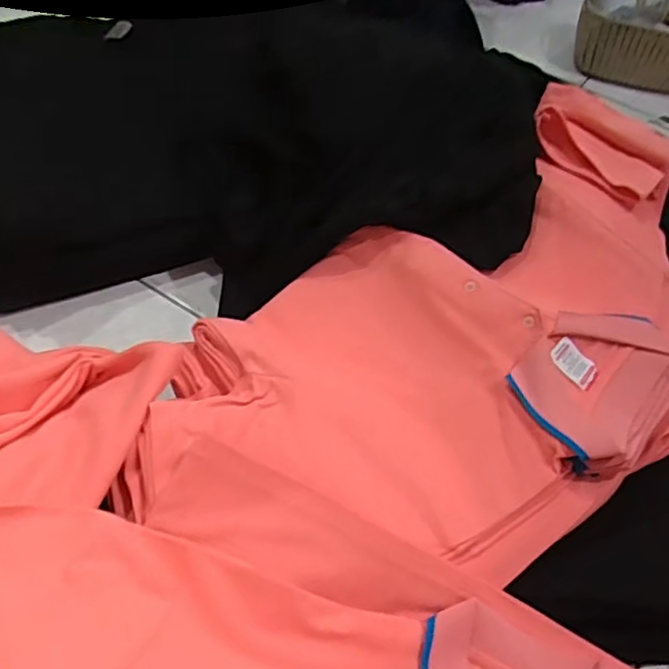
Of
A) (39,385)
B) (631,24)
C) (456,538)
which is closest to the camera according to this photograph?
(456,538)

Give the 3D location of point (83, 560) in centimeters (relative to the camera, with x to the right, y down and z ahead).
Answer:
(-17.8, 16.2, 44.7)

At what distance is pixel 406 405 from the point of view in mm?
570

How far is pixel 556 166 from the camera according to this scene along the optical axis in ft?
2.296

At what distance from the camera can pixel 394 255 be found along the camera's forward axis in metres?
0.656

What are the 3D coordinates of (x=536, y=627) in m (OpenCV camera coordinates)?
(0.169, 0.246, 0.500)

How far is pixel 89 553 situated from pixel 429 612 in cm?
25.9

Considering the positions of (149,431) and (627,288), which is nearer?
(149,431)

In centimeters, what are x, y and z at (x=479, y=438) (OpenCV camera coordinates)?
(13.0, 9.4, 54.4)

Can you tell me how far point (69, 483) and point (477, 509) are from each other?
329 millimetres

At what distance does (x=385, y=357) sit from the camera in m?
0.606

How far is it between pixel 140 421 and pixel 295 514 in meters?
0.155

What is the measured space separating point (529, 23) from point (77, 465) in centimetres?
114.5

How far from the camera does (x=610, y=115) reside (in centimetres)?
71.0

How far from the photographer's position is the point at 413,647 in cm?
45.9

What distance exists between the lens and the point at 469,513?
1.685 ft

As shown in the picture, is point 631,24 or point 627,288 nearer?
point 627,288

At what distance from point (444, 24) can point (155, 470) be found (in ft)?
1.836

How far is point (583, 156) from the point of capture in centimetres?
70.2

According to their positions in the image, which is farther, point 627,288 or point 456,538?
point 627,288

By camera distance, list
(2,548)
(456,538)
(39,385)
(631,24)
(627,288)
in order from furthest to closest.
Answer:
(631,24)
(627,288)
(39,385)
(456,538)
(2,548)

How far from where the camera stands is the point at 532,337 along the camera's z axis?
1.876 feet

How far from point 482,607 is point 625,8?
3.186ft
